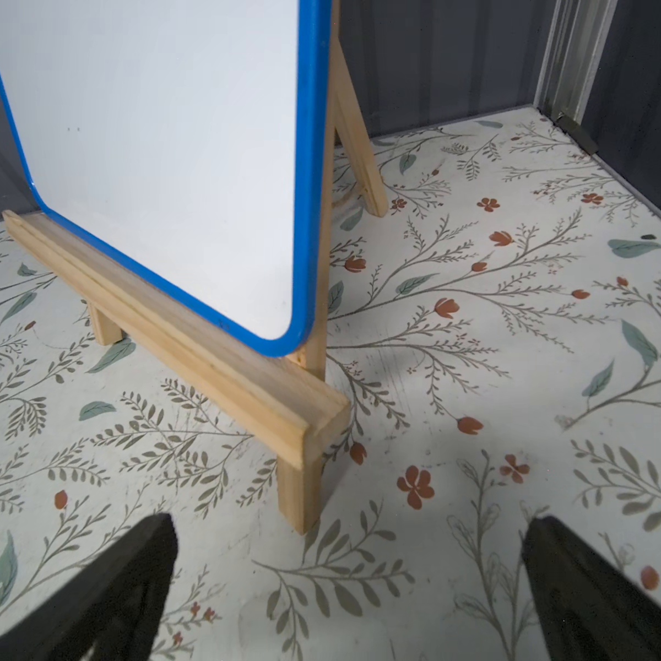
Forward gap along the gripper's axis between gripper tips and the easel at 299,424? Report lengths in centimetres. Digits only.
1.5
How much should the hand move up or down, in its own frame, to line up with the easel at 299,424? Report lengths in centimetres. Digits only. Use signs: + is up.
2.1
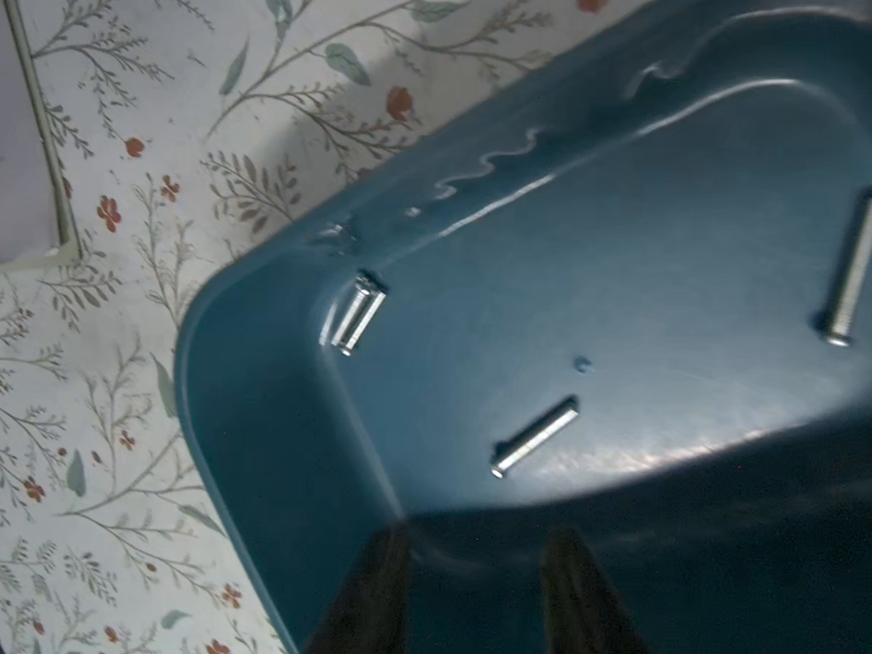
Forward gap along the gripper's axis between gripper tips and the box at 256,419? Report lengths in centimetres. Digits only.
7.9
